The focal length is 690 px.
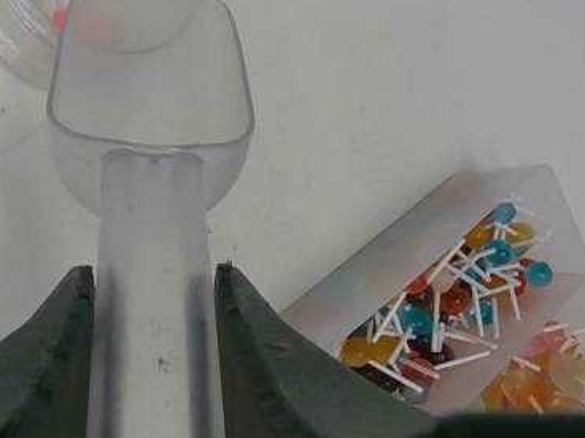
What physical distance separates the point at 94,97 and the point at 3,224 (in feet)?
0.417

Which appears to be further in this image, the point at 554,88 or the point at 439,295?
the point at 554,88

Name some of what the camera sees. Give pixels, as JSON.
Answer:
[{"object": "clear plastic scoop", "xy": [151, 84]}]

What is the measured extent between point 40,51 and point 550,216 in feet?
0.931

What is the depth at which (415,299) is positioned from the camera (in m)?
0.364

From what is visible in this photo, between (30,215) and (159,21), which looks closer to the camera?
(159,21)

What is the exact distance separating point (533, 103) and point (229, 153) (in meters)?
0.343

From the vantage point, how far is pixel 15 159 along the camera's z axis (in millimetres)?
280

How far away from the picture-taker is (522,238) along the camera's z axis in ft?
1.341

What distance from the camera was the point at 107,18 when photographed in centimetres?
19.4

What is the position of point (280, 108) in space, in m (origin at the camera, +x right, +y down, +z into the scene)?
(-0.008, -0.058, 0.362)

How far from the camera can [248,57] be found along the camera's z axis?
350 millimetres

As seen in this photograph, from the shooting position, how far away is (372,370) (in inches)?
13.88

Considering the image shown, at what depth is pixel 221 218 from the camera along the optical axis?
33.9cm

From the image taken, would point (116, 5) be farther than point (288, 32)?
No

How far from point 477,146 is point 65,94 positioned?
318mm

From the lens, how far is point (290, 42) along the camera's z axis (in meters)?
0.366

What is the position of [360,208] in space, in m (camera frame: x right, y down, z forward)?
(0.035, -0.006, 0.390)
